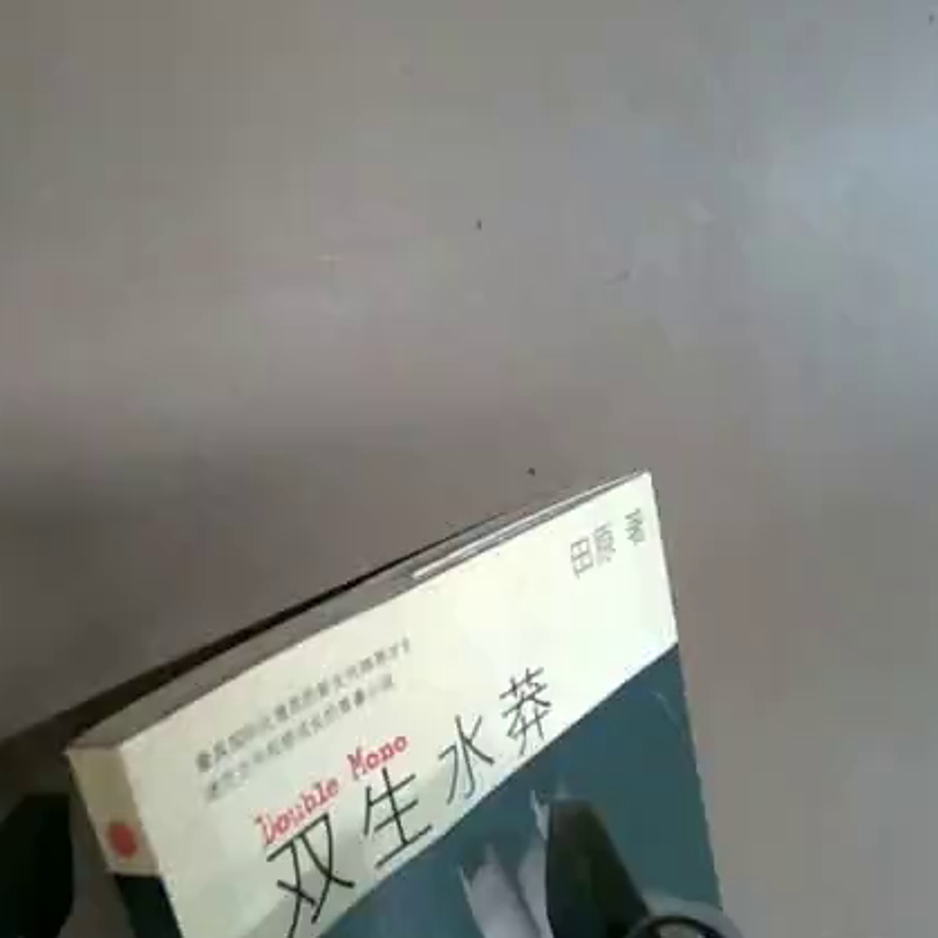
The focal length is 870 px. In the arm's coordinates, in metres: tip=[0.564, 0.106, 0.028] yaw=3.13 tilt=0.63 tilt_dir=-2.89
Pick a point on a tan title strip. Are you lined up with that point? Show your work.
Tan title strip: pixel (401, 721)
Spot straight below the gripper: (314, 815)
Error right in the image ≈ 0.022 m
Error up in the image ≈ 0.014 m
Image right, in the arm's axes = (cos(yaw), sin(yaw)) = (cos(3.13), sin(3.13)) = (-1.000, 0.012)
Image up, in the arm's axes = (-sin(yaw), cos(yaw)) = (-0.012, -1.000)
Move = error right · image right + error up · image up = 0.022 · (-1.000, 0.012) + 0.014 · (-0.012, -1.000) = (-0.022, -0.014) m
New position = tip + move = (0.564, 0.106) + (-0.022, -0.014) = (0.542, 0.092) m
Distance to move = √((-0.022)² + (-0.014)²) = 0.026 m
Lined up (within 0.02 m)? 0.026 ≥ 0.02, so no
